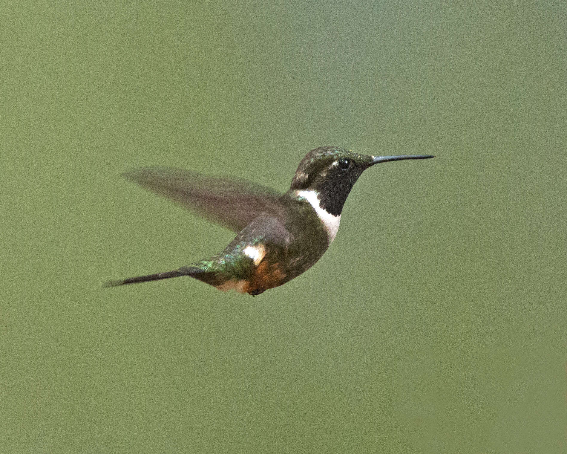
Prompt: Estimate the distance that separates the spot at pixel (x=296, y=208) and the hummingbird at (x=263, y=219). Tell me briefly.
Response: 0.8 cm or so.

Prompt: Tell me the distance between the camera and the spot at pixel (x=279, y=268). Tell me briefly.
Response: Roughly 18.4 cm from the viewpoint.

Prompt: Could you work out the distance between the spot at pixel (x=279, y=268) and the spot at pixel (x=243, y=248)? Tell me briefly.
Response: Around 0.9 cm.

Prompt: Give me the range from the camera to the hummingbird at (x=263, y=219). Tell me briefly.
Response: I'd estimate 18.7 cm.

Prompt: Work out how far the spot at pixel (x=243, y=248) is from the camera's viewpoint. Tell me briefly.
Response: It's roughly 18.8 cm from the lens.

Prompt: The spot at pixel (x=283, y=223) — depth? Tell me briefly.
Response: It's about 18.3 cm away.

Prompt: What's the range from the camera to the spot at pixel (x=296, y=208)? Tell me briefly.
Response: About 18.4 cm.

